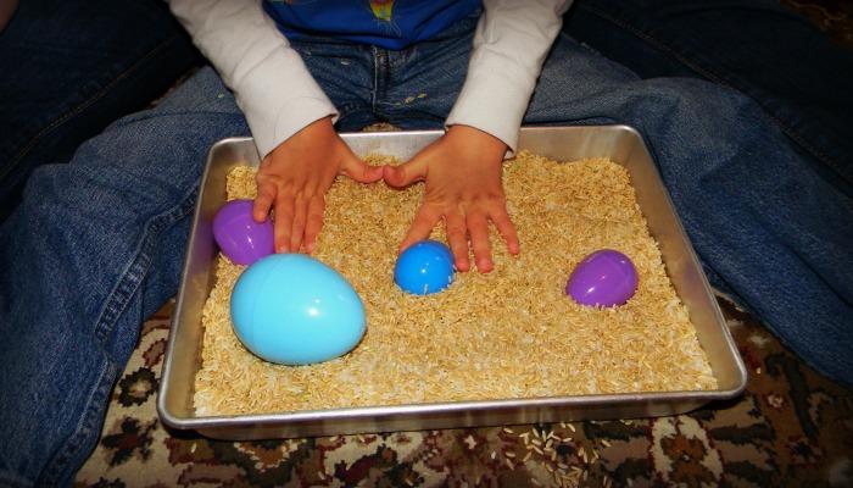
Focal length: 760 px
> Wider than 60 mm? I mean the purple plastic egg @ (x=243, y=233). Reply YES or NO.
NO
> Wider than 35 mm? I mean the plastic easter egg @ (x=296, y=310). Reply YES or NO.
YES
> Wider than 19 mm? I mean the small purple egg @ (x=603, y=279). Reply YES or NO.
YES
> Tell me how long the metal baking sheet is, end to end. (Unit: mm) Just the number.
384
